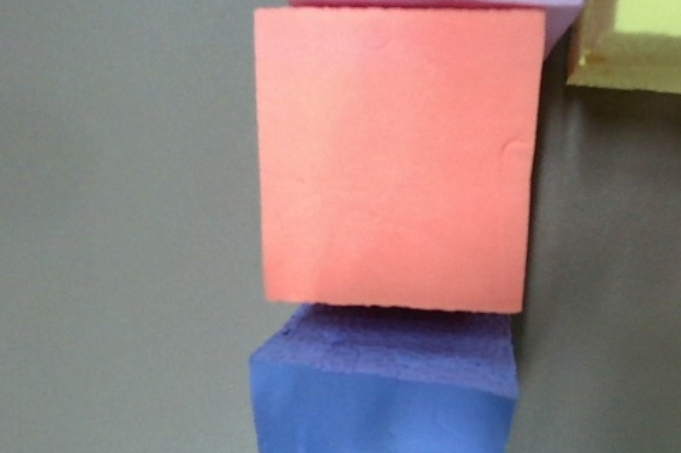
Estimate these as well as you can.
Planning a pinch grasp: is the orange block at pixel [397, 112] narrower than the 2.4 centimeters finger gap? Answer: No.
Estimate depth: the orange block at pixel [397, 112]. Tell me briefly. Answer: The camera is 11.3 centimeters from the orange block at pixel [397, 112].
